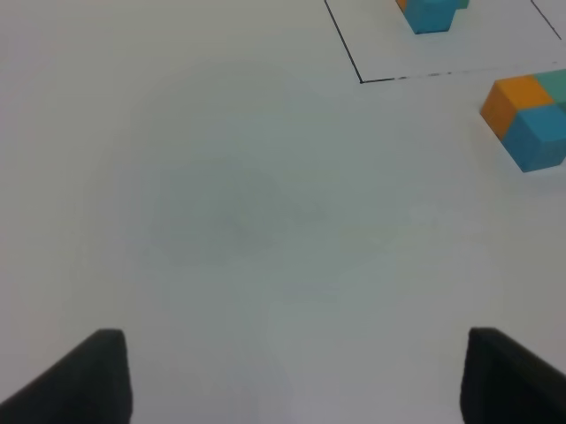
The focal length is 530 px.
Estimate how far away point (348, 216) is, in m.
0.433
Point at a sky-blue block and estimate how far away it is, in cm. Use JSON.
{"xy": [535, 137], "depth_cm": 45.0}
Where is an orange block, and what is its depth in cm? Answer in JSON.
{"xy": [511, 94], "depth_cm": 47.9}
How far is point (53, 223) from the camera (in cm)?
41.2
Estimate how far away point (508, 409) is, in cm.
9.3
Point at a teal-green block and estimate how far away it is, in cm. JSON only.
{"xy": [553, 81], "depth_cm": 49.2}
